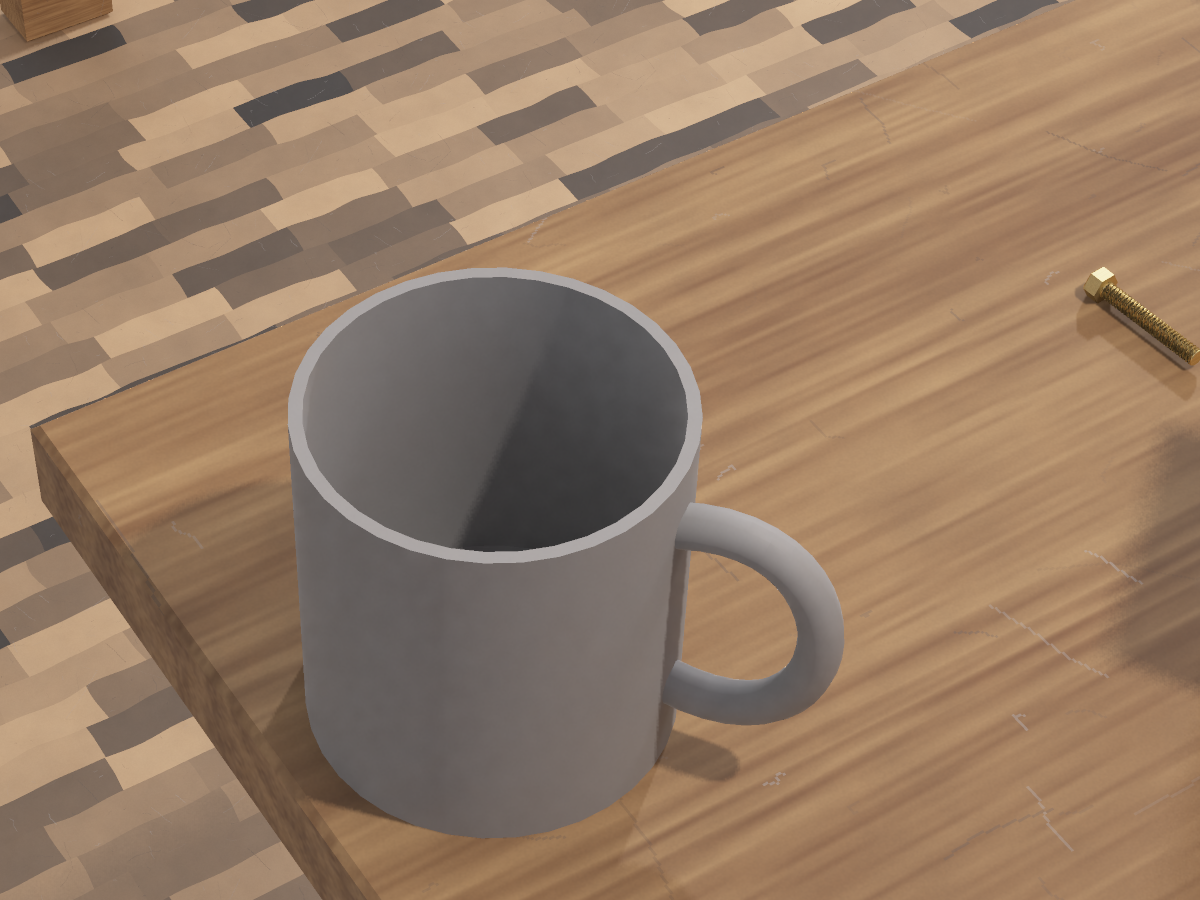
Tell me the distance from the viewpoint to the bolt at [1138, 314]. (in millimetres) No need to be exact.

733 mm

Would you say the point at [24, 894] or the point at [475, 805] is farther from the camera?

the point at [24, 894]

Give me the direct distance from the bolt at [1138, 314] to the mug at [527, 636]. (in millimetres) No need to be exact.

236 mm

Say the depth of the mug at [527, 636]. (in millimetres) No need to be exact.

569 mm

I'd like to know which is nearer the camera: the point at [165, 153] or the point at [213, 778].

the point at [213, 778]

